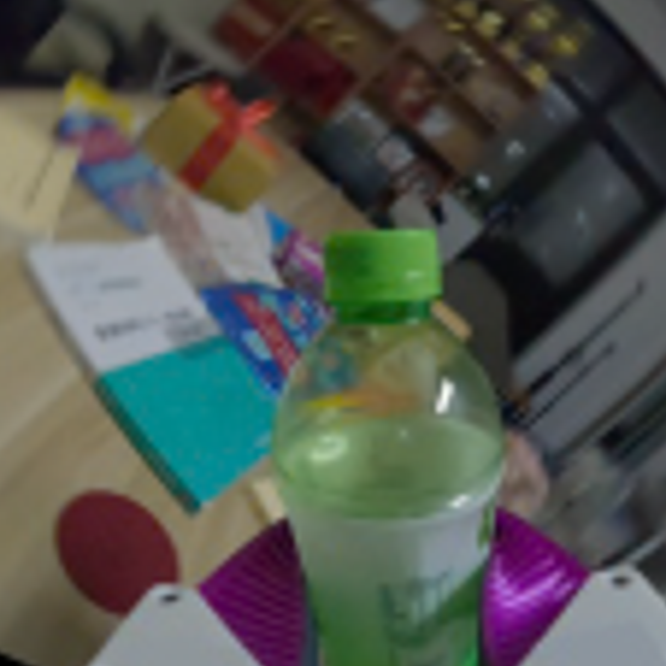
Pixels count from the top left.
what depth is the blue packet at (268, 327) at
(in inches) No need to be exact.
24 inches
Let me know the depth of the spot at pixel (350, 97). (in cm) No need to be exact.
277 centimeters
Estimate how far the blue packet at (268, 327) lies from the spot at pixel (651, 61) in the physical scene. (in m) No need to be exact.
3.44 meters
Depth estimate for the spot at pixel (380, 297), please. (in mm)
100 millimeters
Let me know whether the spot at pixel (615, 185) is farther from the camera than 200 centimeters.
yes
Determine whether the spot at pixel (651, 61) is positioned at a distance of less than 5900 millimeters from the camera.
yes
